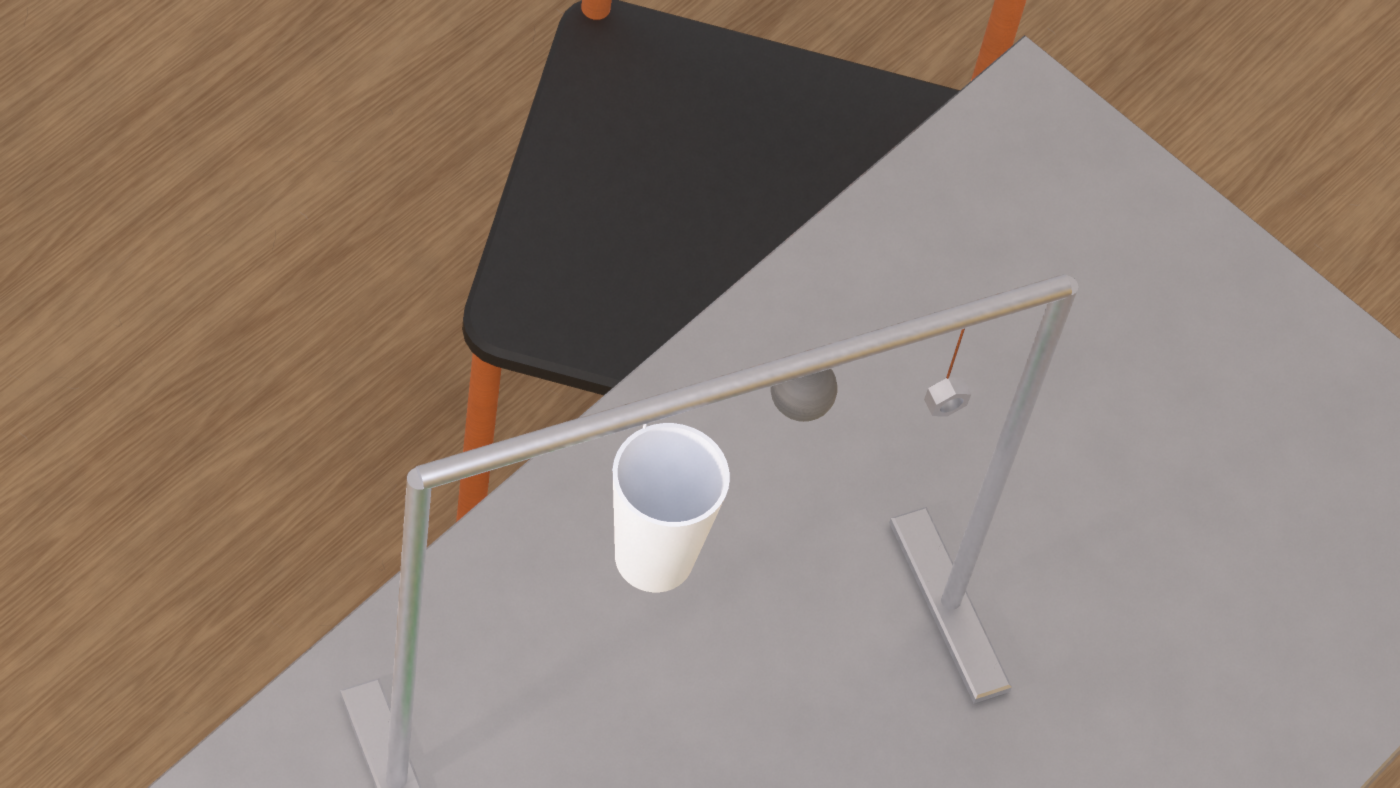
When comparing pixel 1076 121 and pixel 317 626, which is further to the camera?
pixel 317 626

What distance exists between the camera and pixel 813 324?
2.838m

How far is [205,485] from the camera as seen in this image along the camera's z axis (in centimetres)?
370.4

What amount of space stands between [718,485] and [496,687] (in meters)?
0.445

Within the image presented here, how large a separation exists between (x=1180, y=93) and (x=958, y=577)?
5.010 feet

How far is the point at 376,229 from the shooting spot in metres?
3.878

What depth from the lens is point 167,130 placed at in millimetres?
3912

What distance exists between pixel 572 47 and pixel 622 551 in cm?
123.6

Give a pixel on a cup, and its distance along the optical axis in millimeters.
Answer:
(666, 491), 2326 millimeters

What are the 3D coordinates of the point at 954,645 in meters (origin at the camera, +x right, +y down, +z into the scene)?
(0.190, 0.187, 2.698)

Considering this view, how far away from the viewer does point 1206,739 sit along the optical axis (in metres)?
2.694

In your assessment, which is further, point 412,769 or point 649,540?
point 412,769

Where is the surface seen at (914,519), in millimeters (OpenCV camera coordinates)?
(163, 95, 2747)

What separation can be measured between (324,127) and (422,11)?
19.1cm

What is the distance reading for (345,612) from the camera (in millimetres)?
3649

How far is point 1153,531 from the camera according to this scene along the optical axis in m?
2.778

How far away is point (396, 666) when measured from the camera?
2.425m

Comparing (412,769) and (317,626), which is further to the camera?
(317,626)
